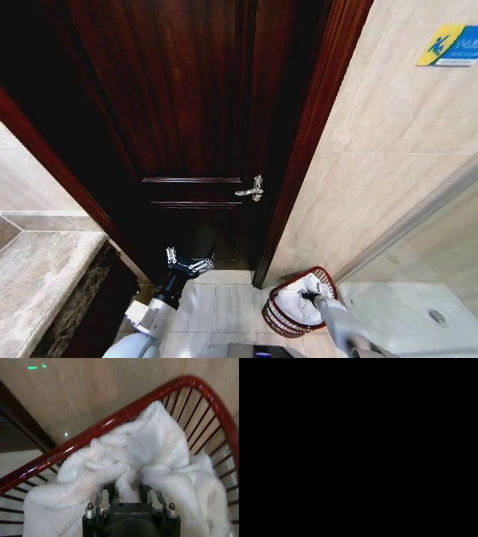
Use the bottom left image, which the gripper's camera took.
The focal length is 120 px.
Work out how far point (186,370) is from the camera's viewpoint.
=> 24.8 cm
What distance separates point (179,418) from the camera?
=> 34.3 cm
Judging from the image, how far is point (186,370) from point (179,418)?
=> 11.5 cm
